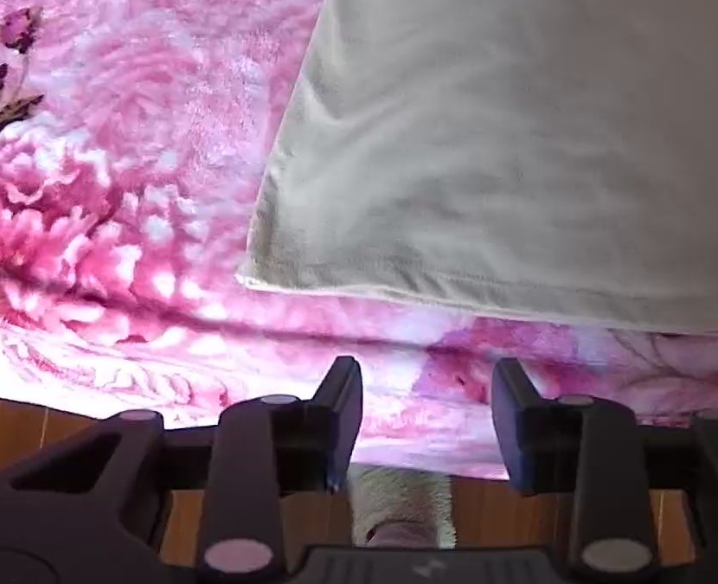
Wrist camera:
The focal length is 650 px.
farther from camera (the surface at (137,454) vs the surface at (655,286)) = the surface at (655,286)
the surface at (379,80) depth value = 35 centimeters
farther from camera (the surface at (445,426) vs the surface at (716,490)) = the surface at (445,426)
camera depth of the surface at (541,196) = 32 centimeters
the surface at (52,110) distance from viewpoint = 37 centimeters
